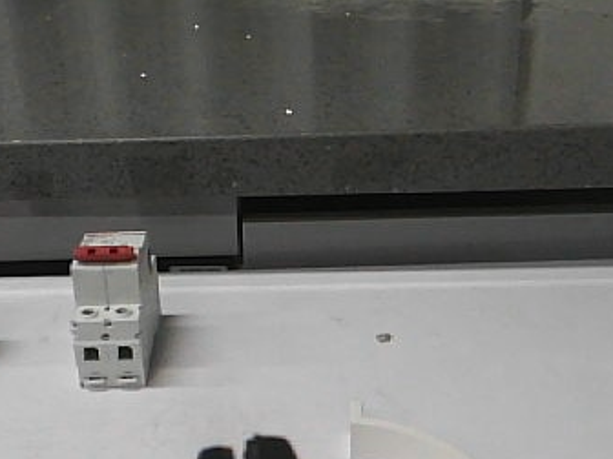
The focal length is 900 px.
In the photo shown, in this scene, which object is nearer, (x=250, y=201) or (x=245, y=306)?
(x=245, y=306)

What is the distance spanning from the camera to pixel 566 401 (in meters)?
0.455

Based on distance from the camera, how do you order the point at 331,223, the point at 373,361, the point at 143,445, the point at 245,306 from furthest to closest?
1. the point at 331,223
2. the point at 245,306
3. the point at 373,361
4. the point at 143,445

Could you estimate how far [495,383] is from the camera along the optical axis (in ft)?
1.540

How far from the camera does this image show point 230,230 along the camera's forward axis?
58.9cm

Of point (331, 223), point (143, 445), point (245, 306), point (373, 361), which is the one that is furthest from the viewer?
point (331, 223)

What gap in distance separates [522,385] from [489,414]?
0.107ft

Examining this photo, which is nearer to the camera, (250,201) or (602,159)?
(602,159)

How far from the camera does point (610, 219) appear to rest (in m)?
0.591

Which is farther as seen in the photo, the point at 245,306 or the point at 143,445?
the point at 245,306

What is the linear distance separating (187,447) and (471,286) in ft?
0.740

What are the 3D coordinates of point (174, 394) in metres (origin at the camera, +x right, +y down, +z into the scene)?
(-0.069, 0.086, 0.463)

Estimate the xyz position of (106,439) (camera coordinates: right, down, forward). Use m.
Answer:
(-0.097, 0.102, 0.428)

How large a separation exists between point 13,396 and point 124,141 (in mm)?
167

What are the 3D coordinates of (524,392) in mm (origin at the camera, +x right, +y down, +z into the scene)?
(110, 83, 462)

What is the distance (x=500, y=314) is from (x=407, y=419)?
0.399 ft

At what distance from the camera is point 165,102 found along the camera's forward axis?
61.2 centimetres

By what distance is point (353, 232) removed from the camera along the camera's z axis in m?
0.590

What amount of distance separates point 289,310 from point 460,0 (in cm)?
50.1

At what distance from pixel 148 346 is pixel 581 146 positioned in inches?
10.94

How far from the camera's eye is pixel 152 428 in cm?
43.5

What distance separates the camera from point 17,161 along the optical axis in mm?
540

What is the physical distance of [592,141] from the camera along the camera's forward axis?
21.46 inches
